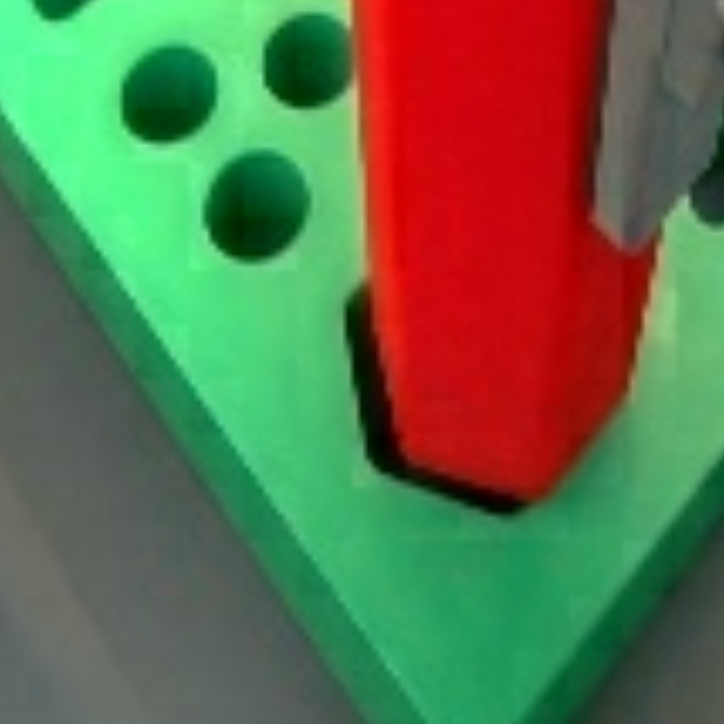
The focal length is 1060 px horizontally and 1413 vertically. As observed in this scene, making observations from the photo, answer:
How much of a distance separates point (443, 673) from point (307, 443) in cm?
4.2

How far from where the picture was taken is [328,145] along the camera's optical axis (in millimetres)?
229

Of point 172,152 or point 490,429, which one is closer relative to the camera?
point 490,429

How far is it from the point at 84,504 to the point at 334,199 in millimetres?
84

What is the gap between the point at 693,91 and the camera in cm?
11.2

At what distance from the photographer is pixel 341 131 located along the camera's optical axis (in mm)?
230

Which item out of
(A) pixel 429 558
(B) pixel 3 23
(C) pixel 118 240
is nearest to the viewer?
(A) pixel 429 558

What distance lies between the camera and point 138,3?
24.7 centimetres

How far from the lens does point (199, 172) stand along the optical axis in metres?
0.228

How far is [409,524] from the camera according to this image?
19.4cm

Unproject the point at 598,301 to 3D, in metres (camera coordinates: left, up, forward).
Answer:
(-0.035, 0.007, 0.152)

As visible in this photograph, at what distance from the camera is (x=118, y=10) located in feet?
0.811

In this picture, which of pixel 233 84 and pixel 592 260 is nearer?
pixel 592 260

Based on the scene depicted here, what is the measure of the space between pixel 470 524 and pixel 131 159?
0.314 ft

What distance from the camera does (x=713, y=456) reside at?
196 mm

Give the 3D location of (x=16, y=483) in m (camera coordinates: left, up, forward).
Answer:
(0.081, -0.021, 0.258)

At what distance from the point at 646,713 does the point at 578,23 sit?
0.147 m

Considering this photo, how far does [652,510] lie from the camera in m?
0.193

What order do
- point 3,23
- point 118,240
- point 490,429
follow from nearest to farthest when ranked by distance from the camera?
point 490,429 → point 118,240 → point 3,23

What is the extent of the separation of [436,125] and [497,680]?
8.4 cm

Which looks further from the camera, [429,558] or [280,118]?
[280,118]

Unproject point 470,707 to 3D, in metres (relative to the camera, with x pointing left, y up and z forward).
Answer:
(-0.019, -0.044, 0.181)
